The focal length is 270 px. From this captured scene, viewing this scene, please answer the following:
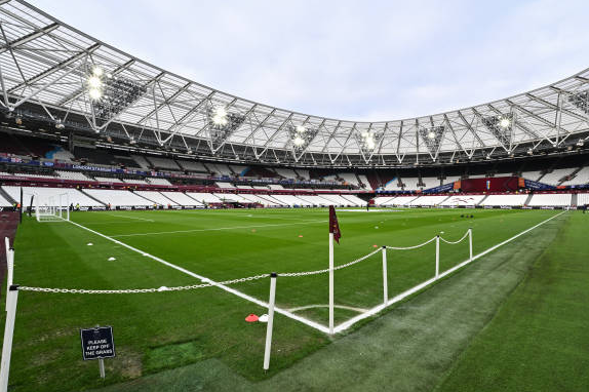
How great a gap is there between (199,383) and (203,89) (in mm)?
48857

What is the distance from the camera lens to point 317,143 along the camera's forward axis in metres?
74.9

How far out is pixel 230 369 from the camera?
3.16 meters

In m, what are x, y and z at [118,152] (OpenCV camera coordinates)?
(-41.30, -10.22, 61.80)

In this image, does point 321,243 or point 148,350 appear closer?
point 148,350

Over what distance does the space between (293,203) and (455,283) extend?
62.0 metres

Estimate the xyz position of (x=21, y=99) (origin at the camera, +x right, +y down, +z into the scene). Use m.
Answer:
(-36.71, -13.00, 35.17)

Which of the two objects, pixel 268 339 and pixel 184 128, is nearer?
pixel 268 339

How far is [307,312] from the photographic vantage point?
192 inches

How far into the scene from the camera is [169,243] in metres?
12.0

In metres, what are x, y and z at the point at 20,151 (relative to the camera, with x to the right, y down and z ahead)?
(-49.43, -8.03, 47.03)

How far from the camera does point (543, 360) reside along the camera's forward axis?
332 centimetres

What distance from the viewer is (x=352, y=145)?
78.3m

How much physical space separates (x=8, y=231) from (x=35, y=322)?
1671cm

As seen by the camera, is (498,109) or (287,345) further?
(498,109)

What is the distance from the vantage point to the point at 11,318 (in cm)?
256

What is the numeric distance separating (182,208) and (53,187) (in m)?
21.5

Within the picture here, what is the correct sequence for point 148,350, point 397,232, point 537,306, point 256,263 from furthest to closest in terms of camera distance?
1. point 397,232
2. point 256,263
3. point 537,306
4. point 148,350

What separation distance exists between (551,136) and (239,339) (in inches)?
2900

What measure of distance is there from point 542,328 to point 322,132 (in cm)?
6840

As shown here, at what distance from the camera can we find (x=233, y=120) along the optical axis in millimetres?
54393

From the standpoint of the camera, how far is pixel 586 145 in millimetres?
55969

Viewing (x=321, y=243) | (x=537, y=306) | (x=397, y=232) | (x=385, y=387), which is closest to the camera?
(x=385, y=387)
